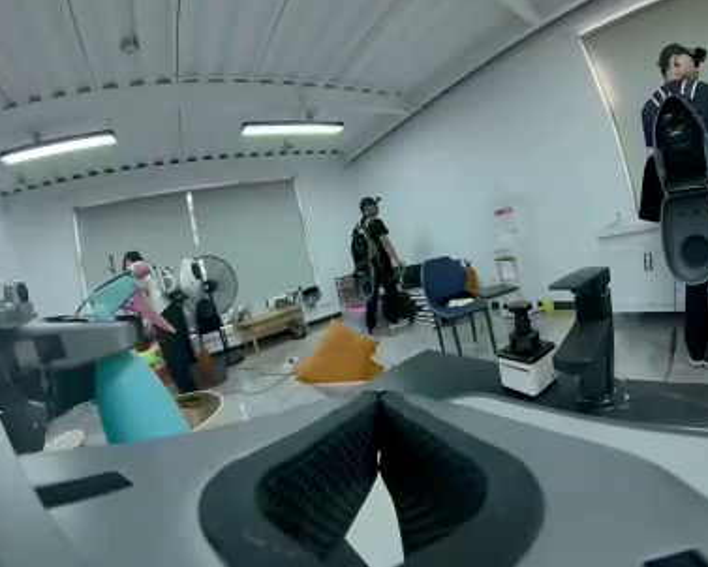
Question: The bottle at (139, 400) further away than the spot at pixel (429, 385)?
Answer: Nope

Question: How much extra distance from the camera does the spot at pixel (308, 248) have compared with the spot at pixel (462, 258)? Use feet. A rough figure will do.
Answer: About 5 feet

